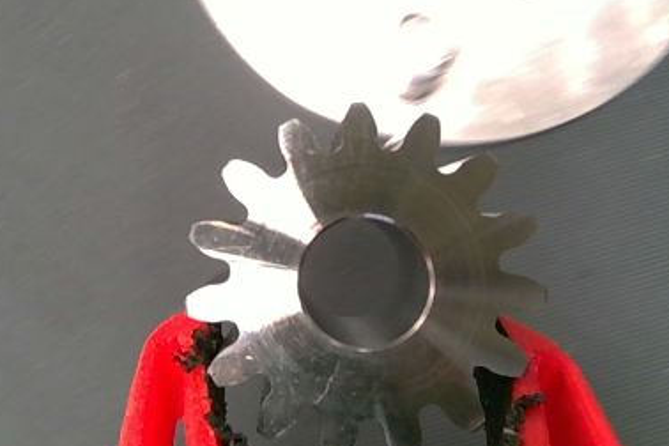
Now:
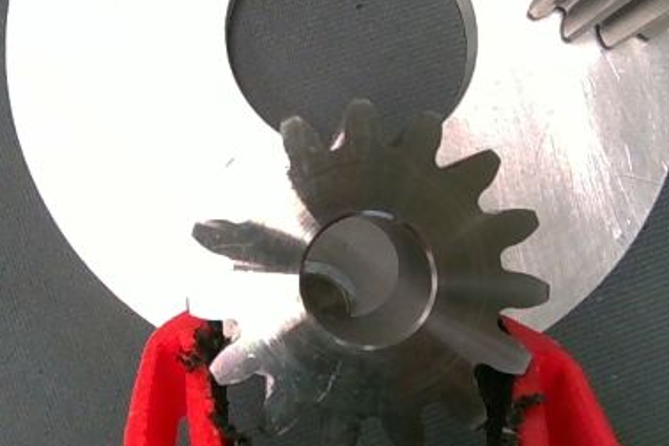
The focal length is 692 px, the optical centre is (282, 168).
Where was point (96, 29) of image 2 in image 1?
out of view
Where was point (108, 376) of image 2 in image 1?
[245, 133]
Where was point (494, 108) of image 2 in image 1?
out of view
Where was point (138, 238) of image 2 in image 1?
[276, 20]
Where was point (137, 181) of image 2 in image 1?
out of view
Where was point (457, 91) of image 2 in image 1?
out of view
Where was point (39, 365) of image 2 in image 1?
[191, 122]
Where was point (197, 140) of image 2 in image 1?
out of view
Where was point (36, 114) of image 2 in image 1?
out of view
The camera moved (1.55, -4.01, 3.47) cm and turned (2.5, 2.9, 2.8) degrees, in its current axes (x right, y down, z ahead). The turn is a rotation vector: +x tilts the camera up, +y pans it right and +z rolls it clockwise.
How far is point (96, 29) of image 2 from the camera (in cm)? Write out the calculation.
In image 1: out of view, so can't triangulate
Depth ≈ 13.1 cm
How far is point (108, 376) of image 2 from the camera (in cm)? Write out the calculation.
In image 1: (245, 133)
Lens distortion: small
Corrected for the turn = (245, 133) rotated by (-2.5, -2.9, -2.8) degrees = (209, 166)
Disparity in y = 166 - 376 = -210 px
Pixels from centre = 166 - 168 = -2 px
Depth = (focal length * move down - pixels from centre * move ahead) / disparity = (692 * (-4.01) - (-2) * 3.47) / (-210) = (-2774.92 - (-6.94)) / (-210) = -2767.98 / (-210) = 13.2 cm
